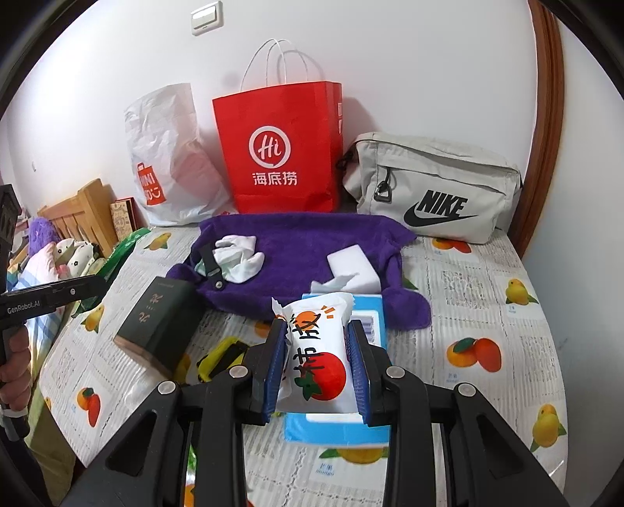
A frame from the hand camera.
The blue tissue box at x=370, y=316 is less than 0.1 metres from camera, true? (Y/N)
N
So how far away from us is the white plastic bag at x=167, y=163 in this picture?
0.375 metres
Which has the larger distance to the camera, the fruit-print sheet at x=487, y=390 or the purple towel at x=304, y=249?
The purple towel
